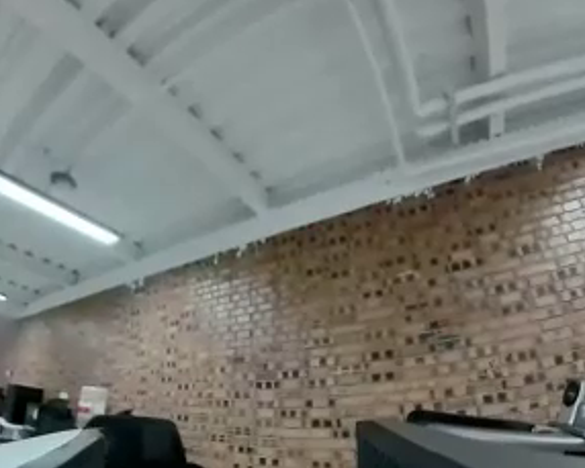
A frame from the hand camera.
<question>how far is the brick wall near [487, 309] from the point at [260, 436] in real life</question>
<answer>5.1 feet</answer>
<question>depth of the point at [273, 27]</question>
<answer>4.9 feet</answer>
